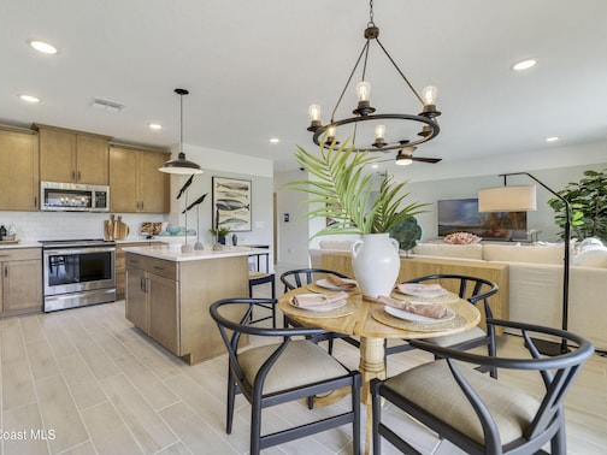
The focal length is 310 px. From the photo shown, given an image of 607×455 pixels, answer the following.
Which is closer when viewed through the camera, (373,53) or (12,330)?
(373,53)

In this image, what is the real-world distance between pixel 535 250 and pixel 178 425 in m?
3.43

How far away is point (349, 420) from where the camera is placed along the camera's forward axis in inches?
52.2

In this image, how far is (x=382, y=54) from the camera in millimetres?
2476

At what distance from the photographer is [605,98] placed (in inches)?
138

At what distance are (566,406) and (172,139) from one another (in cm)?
534

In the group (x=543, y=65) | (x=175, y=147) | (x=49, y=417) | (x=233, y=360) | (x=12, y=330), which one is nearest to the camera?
(x=233, y=360)

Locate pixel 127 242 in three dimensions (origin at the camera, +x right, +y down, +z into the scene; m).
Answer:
(-2.58, 0.22, 4.45)

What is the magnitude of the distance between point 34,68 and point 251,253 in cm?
244

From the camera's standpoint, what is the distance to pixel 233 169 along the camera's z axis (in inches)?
228

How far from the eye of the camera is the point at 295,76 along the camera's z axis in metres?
2.84

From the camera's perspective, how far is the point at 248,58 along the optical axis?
2.52 metres

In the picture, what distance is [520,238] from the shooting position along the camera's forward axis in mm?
6294

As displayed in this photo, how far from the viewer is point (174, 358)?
261cm

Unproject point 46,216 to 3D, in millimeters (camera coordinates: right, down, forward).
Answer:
(-3734, -165, 4393)

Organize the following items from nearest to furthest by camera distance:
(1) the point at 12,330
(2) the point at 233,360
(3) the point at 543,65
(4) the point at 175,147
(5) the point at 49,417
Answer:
(2) the point at 233,360 → (5) the point at 49,417 → (3) the point at 543,65 → (1) the point at 12,330 → (4) the point at 175,147

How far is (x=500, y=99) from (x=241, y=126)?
3148mm

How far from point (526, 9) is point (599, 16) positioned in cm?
56

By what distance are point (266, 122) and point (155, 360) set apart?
10.0 ft

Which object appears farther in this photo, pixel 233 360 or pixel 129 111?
pixel 129 111

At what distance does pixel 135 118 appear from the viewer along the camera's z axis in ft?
12.7

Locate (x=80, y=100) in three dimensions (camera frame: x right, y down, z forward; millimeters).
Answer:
(-2417, -1372, 3279)

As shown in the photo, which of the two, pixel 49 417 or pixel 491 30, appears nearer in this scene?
pixel 49 417
